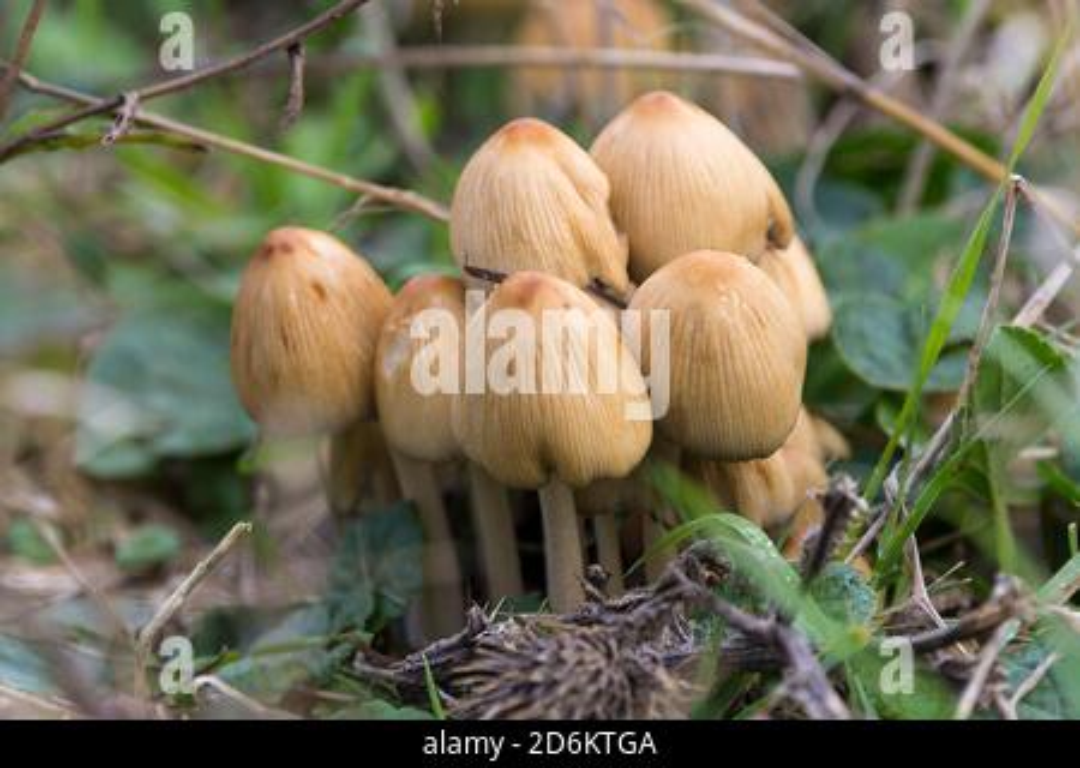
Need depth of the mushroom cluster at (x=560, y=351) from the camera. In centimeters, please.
27.9

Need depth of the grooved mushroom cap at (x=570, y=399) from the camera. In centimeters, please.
27.8

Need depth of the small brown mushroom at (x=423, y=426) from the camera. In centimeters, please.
30.3

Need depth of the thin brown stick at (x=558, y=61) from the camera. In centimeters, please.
42.3

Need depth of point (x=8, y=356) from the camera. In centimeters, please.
45.1

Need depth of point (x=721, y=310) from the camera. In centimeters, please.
28.3

